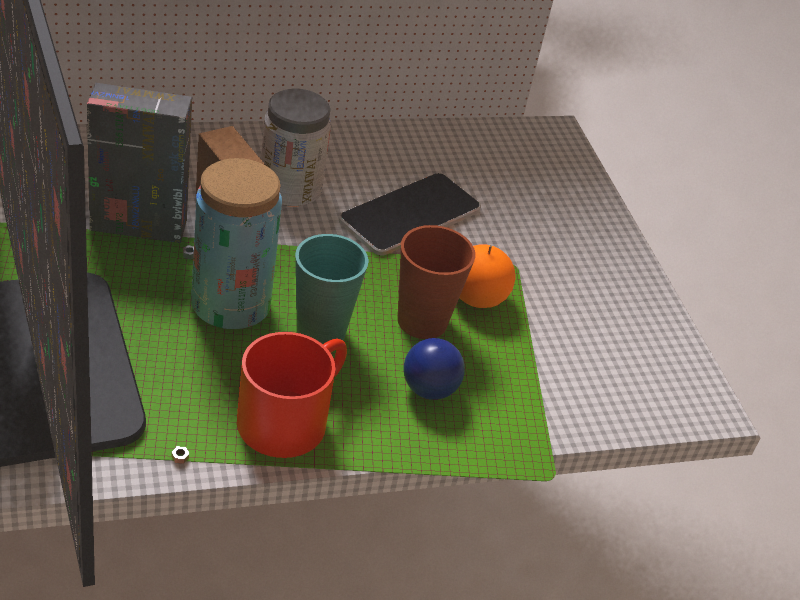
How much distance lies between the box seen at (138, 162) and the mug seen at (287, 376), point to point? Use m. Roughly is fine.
0.3
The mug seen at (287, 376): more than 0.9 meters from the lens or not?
Yes.
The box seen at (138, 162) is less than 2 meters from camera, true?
Yes.
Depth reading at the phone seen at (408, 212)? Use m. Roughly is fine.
1.4
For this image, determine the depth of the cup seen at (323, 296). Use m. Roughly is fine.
1.1
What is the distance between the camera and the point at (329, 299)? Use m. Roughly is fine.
1.1
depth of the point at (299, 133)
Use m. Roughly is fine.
1.3
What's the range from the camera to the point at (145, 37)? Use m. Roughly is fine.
1.5
